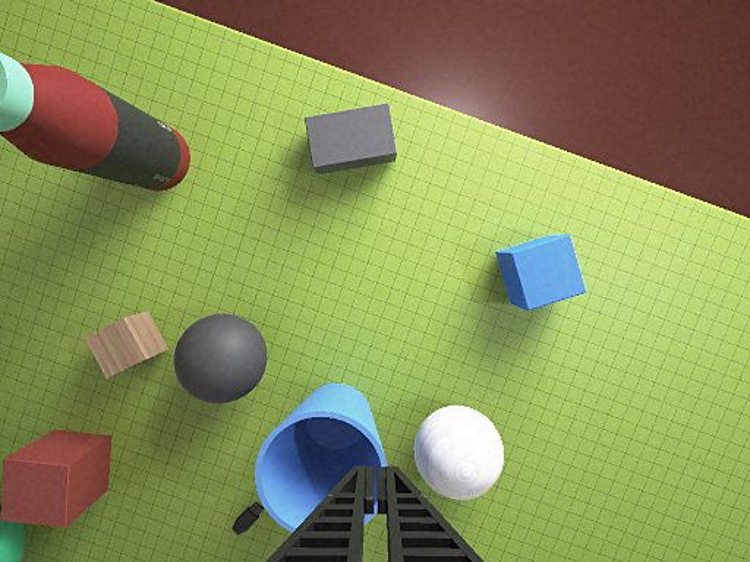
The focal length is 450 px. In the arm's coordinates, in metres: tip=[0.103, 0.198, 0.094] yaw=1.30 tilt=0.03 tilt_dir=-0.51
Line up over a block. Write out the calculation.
Block: pixel (350, 138)
Spot straight below the gripper: (378, 337)
Gap right in the image ~ -0.017 m
Gap up in the image ~ 0.131 m
Image right, in the arm's axes = (cos(yaw), sin(yaw)) = (cos(1.30), sin(1.30)) = (0.267, 0.964)
Image up, in the arm's axes = (-sin(yaw), cos(yaw)) = (-0.964, 0.267)
Move = gap right * image right + gap up * image up = -0.017 * (0.267, 0.964) + 0.131 * (-0.964, 0.267) = (-0.131, 0.019) m
Goal = tip + move = (0.103, 0.198) + (-0.131, 0.019) = (-0.028, 0.217) m
Distance to move = sqrt((-0.131)**2 + 0.019**2) = 0.132 m
Already lined up (within 0.02 m)? 0.132 >= 0.02, so no
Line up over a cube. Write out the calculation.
Cube: pixel (541, 271)
Spot straight below the gripper: (378, 337)
Gap right in the image ~ 0.098 m
Gap up in the image ~ 0.049 m
Image right, in the arm's axes = (cos(yaw), sin(yaw)) = (cos(1.30), sin(1.30)) = (0.267, 0.964)
Image up, in the arm's axes = (-sin(yaw), cos(yaw)) = (-0.964, 0.267)
Move = gap right * image right + gap up * image up = 0.098 * (0.267, 0.964) + 0.049 * (-0.964, 0.267) = (-0.021, 0.108) m
Goal = tip + move = (0.103, 0.198) + (-0.021, 0.108) = (0.082, 0.306) m
Distance to move = sqrt((-0.021)**2 + 0.108**2) = 0.110 m
Already lined up (within 0.02 m)? 0.110 >= 0.02, so no
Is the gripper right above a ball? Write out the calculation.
Ball: pixel (459, 452)
Spot straight below the gripper: (378, 337)
Gap right in the image ~ 0.048 m
Gap up in the image ~ -0.057 m
Image right, in the arm's axes = (cos(yaw), sin(yaw)) = (cos(1.30), sin(1.30)) = (0.267, 0.964)
Image up, in the arm's axes = (-sin(yaw), cos(yaw)) = (-0.964, 0.267)
Move = gap right * image right + gap up * image up = 0.048 * (0.267, 0.964) + (-0.057) * (-0.964, 0.267) = (0.068, 0.031) m
Goal = tip + move = (0.103, 0.198) + (0.068, 0.031) = (0.171, 0.229) m
Distance to move = sqrt(0.068**2 + 0.031**2) = 0.075 m
Lined up (within 0.02 m)? 0.075 >= 0.02, so no
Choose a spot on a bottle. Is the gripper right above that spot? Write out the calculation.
Bottle: pixel (87, 128)
Spot straight below the gripper: (378, 337)
Gap right in the image ~ -0.131 m
Gap up in the image ~ 0.117 m
Image right, in the arm's axes = (cos(yaw), sin(yaw)) = (cos(1.30), sin(1.30)) = (0.267, 0.964)
Image up, in the arm's axes = (-sin(yaw), cos(yaw)) = (-0.964, 0.267)
Move = gap right * image right + gap up * image up = -0.131 * (0.267, 0.964) + 0.117 * (-0.964, 0.267) = (-0.148, -0.095) m
Goal = tip + move = (0.103, 0.198) + (-0.148, -0.095) = (-0.045, 0.103) m
Distance to move = sqrt((-0.148)**2 + (-0.095)**2) = 0.176 m
Lined up (within 0.02 m)? 0.176 >= 0.02, so no
